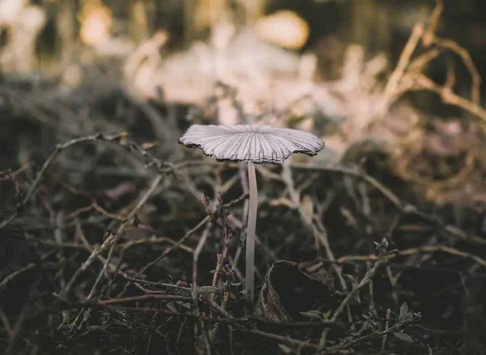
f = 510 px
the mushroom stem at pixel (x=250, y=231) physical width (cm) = 0.2
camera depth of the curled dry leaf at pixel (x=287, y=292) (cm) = 15.3
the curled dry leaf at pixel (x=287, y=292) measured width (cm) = 1.8
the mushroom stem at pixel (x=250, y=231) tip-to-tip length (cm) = 4.1
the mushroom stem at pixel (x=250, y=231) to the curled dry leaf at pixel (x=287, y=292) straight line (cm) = 2.2
